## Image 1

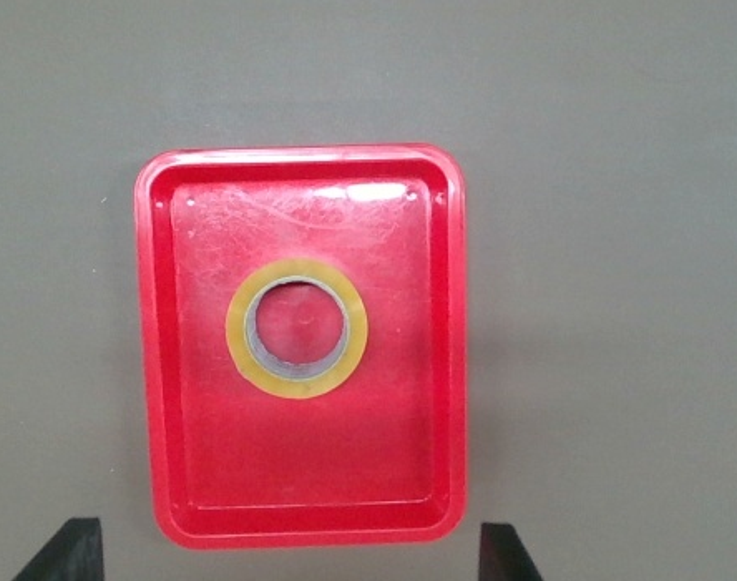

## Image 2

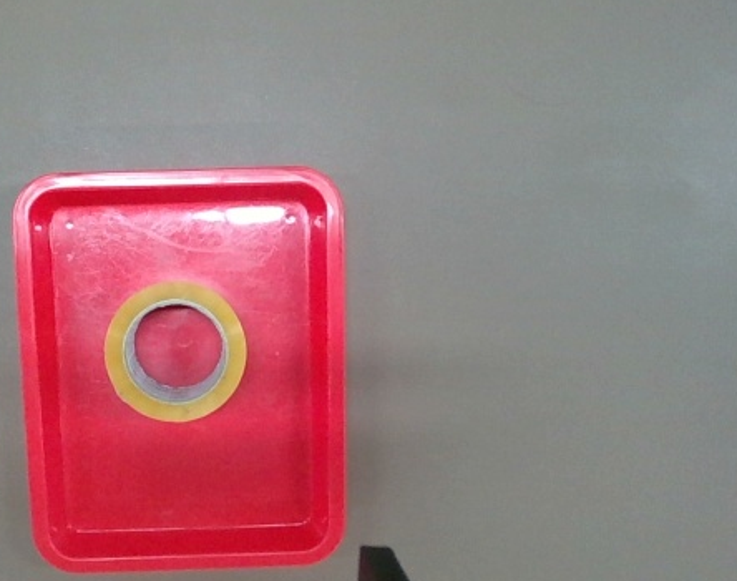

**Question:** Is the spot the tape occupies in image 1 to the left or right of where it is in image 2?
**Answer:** right

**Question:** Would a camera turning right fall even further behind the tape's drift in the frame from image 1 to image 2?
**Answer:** yes

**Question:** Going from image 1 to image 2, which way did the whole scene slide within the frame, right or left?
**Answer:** left

